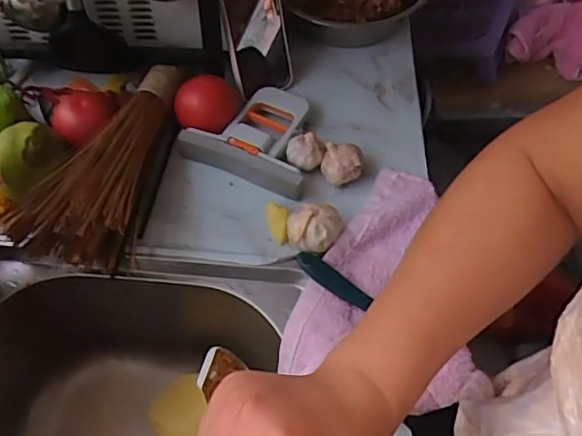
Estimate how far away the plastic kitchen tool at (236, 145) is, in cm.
62.4
